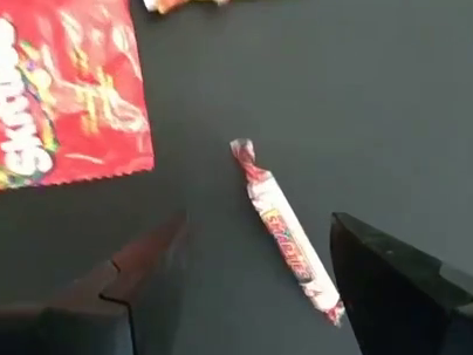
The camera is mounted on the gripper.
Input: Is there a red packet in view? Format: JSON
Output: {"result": true}
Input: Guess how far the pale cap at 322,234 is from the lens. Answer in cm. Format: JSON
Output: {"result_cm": null}
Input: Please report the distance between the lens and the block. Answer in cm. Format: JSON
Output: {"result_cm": null}
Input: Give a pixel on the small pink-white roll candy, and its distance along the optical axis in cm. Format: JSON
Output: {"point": [288, 229], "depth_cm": 15.1}
